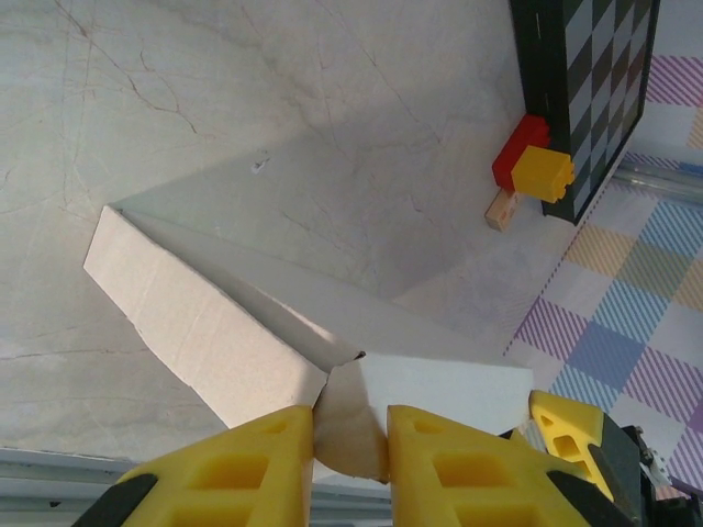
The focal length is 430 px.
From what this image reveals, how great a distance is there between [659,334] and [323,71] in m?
0.727

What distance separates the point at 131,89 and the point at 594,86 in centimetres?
40.0

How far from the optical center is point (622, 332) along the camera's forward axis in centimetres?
71.0

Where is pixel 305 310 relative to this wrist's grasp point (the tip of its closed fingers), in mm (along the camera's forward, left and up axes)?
(29, 12, 22)

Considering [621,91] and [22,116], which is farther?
[621,91]

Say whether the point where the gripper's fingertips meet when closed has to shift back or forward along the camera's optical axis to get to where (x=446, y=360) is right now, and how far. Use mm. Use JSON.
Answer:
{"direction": "forward", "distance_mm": 37}

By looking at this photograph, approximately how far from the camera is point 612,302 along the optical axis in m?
0.736

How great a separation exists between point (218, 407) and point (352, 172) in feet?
0.593

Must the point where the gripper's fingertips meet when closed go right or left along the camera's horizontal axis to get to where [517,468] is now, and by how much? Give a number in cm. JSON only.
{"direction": "right", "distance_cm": 2.5}

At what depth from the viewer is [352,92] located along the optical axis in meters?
0.239

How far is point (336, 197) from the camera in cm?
26.4

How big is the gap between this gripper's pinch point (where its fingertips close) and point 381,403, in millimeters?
9

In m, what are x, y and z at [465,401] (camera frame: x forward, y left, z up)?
(0.145, -0.041, -0.046)

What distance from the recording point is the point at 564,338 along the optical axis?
741 mm

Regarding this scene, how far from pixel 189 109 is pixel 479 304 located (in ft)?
1.412

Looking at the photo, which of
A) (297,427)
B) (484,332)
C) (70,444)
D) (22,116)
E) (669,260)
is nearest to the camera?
(297,427)

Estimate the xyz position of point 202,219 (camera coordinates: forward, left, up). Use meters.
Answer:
(0.203, 0.067, 0.022)

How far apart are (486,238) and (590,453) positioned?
0.912 feet

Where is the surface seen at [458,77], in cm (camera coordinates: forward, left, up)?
(30.5, -8.1, 13.4)

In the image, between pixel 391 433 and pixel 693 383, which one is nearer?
pixel 391 433

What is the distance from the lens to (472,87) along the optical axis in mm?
324

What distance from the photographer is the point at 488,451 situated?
7.0 cm

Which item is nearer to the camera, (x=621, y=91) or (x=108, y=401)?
(x=108, y=401)

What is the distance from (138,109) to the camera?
164mm

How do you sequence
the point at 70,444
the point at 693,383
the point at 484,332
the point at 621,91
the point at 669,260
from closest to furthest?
1. the point at 70,444
2. the point at 621,91
3. the point at 484,332
4. the point at 693,383
5. the point at 669,260

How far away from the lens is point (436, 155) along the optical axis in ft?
1.063

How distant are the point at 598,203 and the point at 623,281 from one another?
168mm
